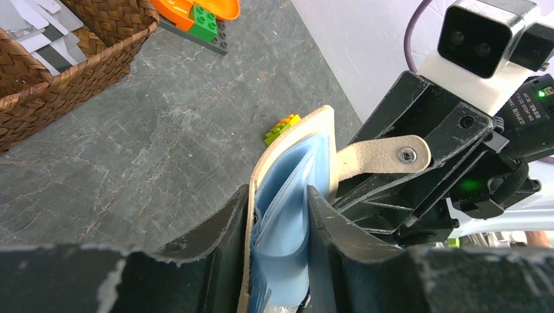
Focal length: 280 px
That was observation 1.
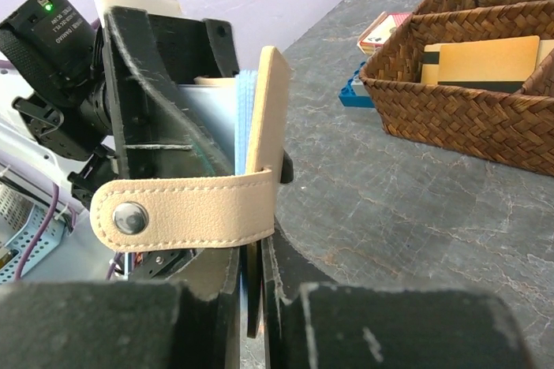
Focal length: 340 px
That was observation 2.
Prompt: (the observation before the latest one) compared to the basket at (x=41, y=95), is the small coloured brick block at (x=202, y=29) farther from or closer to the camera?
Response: farther

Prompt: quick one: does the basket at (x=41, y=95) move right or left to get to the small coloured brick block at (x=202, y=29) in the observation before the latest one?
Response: right

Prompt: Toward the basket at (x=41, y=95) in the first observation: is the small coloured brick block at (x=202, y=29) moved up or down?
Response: down

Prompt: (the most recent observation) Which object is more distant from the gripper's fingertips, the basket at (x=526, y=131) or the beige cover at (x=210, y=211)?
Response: the basket

